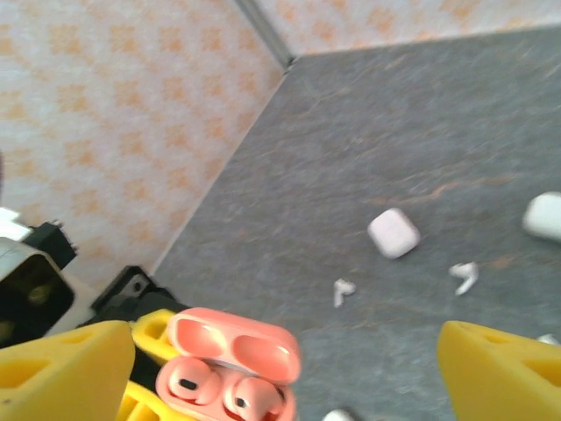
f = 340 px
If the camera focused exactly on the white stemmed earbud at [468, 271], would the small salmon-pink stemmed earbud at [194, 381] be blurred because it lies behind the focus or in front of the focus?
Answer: In front of the focus
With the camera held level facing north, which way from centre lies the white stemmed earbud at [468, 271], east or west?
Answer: East
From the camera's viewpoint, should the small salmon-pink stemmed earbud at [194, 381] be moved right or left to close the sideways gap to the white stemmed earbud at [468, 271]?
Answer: Right
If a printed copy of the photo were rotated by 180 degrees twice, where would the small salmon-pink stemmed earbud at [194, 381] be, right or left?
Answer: Left
